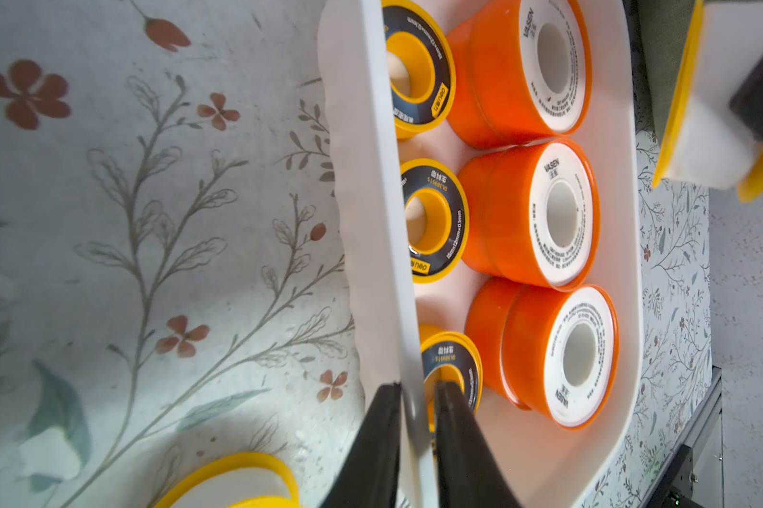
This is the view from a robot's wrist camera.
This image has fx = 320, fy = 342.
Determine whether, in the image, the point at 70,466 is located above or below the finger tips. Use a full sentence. In the image, the point at 70,466 is below the finger tips.
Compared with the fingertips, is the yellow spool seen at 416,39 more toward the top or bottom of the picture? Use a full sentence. The yellow spool seen at 416,39 is nearer the top of the picture than the fingertips.
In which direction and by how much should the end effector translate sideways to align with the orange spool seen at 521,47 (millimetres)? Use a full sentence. Centering the tool tip on the orange spool seen at 521,47 calls for a sideways translation of 39 millimetres right.
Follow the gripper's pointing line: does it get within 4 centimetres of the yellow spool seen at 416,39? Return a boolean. false
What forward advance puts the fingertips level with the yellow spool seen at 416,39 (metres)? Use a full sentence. The forward offset of the yellow spool seen at 416,39 from the gripper's fingertips along the gripper's pointing direction is 0.084 metres.
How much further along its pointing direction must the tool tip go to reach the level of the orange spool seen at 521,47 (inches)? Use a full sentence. The approach-axis offset between the TCP and the orange spool seen at 521,47 is 3.4 inches.
